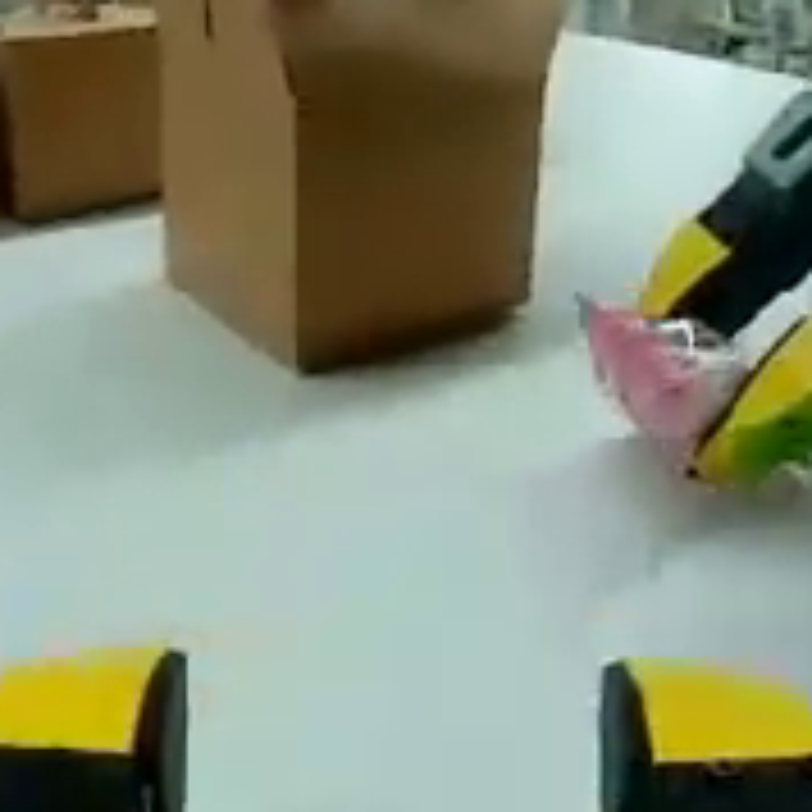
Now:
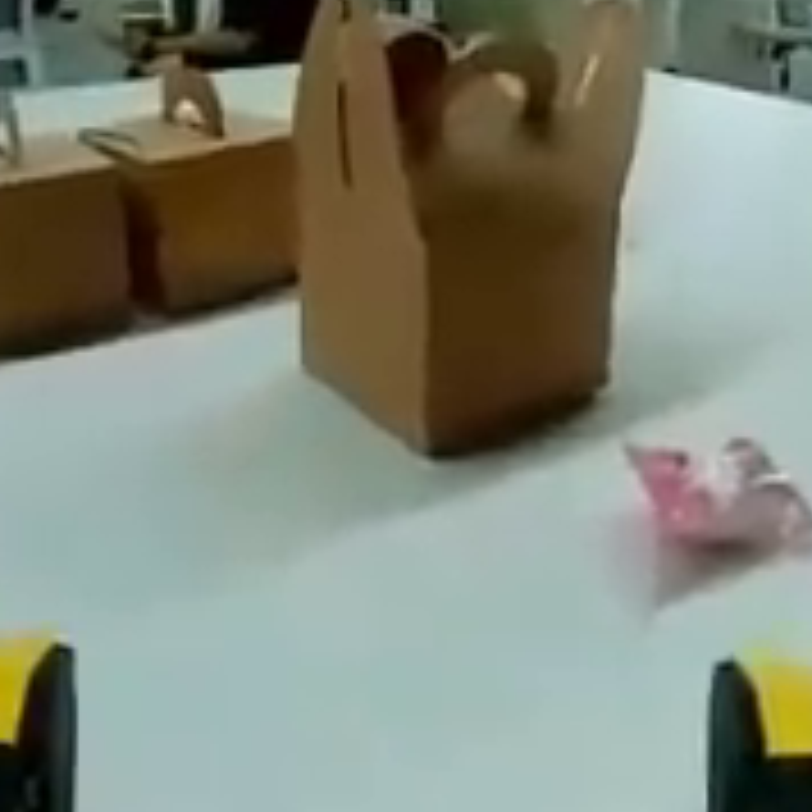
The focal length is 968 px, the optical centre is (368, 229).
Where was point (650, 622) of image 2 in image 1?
[569, 580]
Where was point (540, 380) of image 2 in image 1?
[441, 290]
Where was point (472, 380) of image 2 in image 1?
[354, 280]
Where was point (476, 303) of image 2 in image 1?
[359, 181]
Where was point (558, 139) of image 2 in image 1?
out of view
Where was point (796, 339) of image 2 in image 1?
hidden
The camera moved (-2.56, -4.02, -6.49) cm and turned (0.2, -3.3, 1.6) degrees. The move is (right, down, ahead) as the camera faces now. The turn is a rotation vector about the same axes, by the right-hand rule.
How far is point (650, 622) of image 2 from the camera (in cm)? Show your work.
In image 1: (569, 580)
Lens distortion: too large to triangulate
Estimated depth ≈ 26.0 cm
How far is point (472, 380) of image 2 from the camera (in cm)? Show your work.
In image 1: (354, 280)
Lens distortion: small
With the camera's turn undone = (354, 280) rotated by (-0.2, 3.3, -1.6) degrees = (411, 283)
Parallax in y = 283 − 380 = -97 px
Pixels from centre = 283 − 229 = 54 px
Depth = (focal length × move down − pixels from centre × move ahead) ÷ parallax = (968 × (-4.02) − 54 × (-6.49)) ÷ (-97) = (-3891.36 − (-350.46)) ÷ (-97) = -3540.9 ÷ (-97) = 36.5 cm
